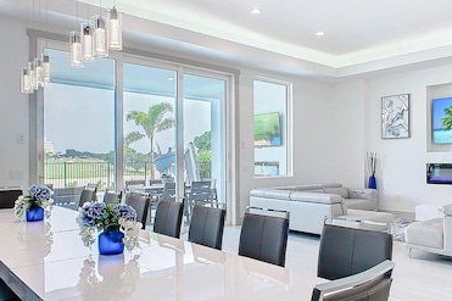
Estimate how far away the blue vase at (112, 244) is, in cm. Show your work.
Endpoints: (97, 243), (124, 243)
Physical size ≈ 14.0 cm
Size in pixels = 124 − 97 = 27 px
Focal length ≈ 410 px
Distance = focal length × physical size ÷ size in pixels = 410 × 14.0 ÷ 27 = 212.6 cm
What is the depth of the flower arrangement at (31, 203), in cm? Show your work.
Endpoints: (14, 202), (53, 202)
Physical size ≈ 30.2 cm
Size in pixels = 53 − 14 = 39 px
Distance = focal length × physical size ÷ size in pixels = 410 × 30.2 ÷ 39 = 317.5 cm
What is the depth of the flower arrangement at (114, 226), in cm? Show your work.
Endpoints: (78, 227), (141, 227)
Physical size ≈ 31.9 cm
Size in pixels = 141 − 78 = 63 px
Distance = focal length × physical size ÷ size in pixels = 410 × 31.9 ÷ 63 = 207.6 cm
